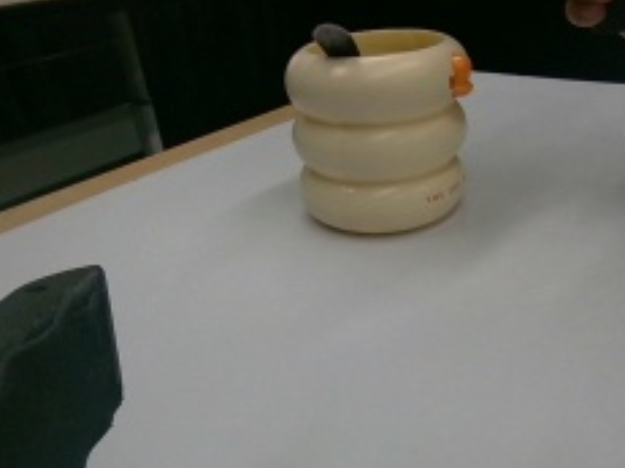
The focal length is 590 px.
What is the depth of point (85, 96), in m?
1.797
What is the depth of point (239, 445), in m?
0.222
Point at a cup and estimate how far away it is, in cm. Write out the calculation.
Location: (380, 128)
Endpoints: (293, 127), (463, 136)
Size in the image = √((463 − 293)² + (136 − 127)²) = 170 px
True size ≈ 9.7 cm
Distance = focal length × true size / size in the image = 590 × 9.7 / 170 = 33.7 cm
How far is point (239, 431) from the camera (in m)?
0.228
